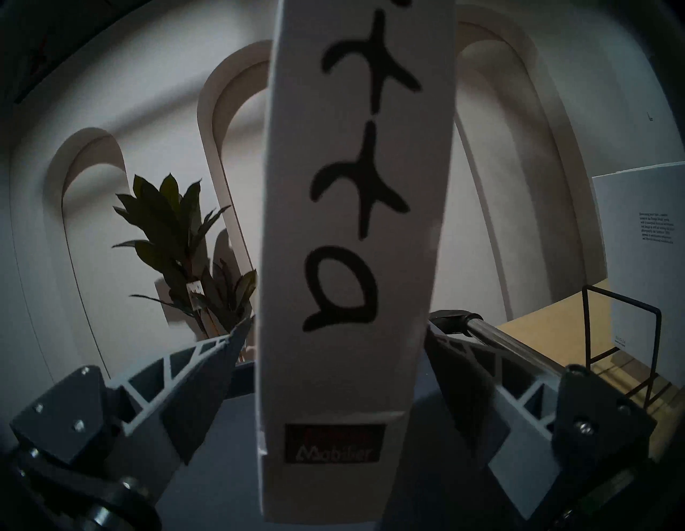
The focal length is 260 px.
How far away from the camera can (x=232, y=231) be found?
1367mm

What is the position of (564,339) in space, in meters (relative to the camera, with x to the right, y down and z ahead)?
(0.390, 0.130, 0.381)

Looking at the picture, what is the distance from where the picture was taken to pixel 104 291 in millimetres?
1502

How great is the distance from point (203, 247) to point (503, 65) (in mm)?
2143

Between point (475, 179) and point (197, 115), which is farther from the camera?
point (475, 179)

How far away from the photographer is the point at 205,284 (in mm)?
1225

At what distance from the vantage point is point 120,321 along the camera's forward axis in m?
1.514

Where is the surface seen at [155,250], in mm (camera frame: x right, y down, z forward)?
(-770, -57, 1045)

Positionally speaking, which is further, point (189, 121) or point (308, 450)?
point (189, 121)

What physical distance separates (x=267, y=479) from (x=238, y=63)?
1826 millimetres

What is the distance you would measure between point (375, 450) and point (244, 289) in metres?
1.278

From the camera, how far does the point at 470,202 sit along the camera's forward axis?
1.290 m

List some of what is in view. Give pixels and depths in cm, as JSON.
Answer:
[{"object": "smooth white Arletta book", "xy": [352, 221], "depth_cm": 5.4}]

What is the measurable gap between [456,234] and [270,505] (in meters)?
1.412

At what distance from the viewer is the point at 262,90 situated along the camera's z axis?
4.698 ft

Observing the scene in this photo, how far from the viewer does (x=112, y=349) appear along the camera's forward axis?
5.030ft

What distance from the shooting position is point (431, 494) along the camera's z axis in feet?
0.533

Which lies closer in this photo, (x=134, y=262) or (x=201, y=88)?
(x=201, y=88)
